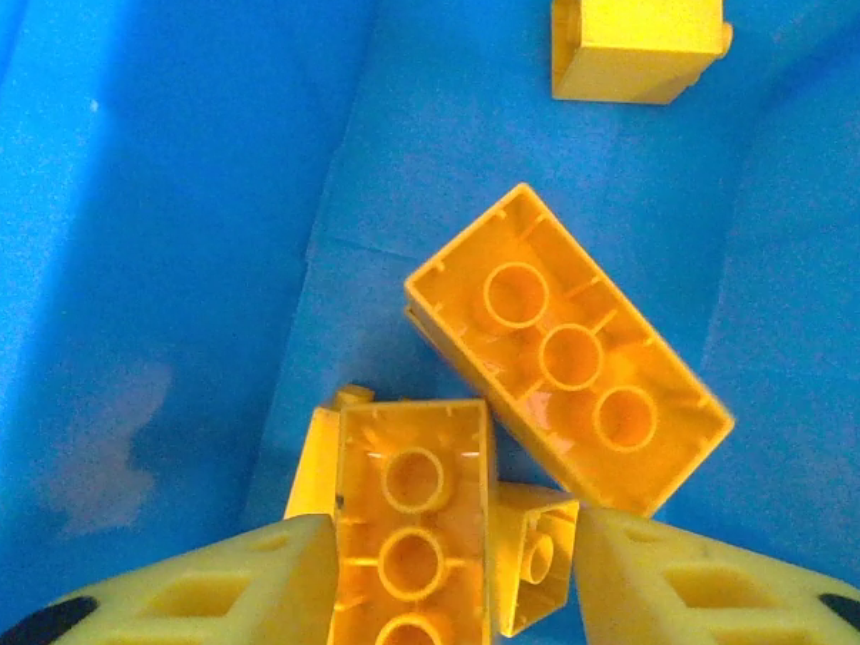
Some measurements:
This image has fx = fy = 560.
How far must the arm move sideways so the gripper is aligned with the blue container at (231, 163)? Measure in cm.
3.8cm to the left

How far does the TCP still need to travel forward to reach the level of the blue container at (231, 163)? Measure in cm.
2.8cm

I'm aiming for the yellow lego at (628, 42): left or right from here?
right

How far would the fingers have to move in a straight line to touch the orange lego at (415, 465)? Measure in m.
0.025m

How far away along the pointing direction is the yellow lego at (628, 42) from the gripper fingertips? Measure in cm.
9.3cm

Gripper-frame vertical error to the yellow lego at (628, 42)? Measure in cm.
7.8cm up

